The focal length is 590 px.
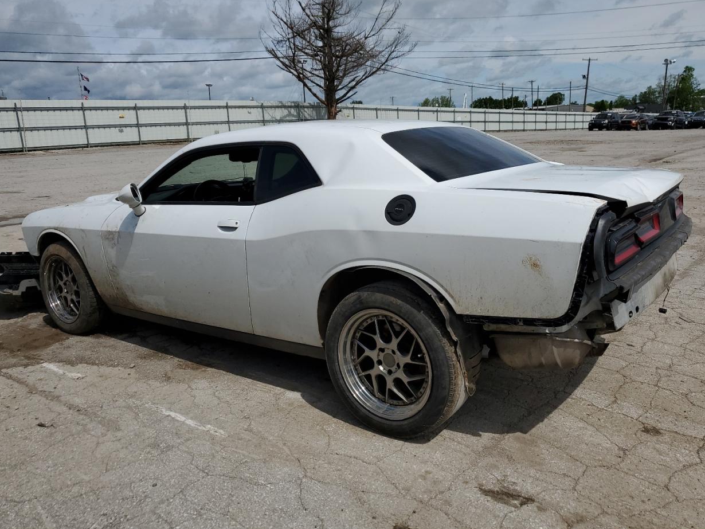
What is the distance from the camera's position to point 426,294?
2.90 metres

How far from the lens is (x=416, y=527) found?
2.38 m

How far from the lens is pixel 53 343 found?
15.5ft

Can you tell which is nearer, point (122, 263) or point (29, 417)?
point (29, 417)

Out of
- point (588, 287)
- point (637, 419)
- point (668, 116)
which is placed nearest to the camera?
point (588, 287)

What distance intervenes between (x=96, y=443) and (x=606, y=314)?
8.73 feet

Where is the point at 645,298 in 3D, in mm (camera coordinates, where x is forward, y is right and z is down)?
(2936, 1466, 172)

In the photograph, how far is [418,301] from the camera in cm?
288

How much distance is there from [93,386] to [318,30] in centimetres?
3492

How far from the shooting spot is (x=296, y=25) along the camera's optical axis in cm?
3535

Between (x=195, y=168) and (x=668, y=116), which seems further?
(x=668, y=116)

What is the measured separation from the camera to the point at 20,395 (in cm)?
377

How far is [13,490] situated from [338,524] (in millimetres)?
1558

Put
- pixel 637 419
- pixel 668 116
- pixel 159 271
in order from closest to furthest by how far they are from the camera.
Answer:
pixel 637 419, pixel 159 271, pixel 668 116

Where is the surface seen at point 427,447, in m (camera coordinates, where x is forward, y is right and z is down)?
(2.98, 0.38, 0.93)

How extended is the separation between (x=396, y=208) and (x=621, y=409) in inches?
66.9

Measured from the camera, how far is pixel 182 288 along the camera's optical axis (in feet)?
12.8

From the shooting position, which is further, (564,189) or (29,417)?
(29,417)

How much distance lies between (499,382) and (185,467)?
6.30 ft

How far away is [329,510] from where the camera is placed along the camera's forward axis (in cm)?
251

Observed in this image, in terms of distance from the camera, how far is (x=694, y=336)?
4177 mm

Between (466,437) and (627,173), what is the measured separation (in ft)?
5.50

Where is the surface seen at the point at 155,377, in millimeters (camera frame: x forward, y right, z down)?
(3976, -1328, 763)
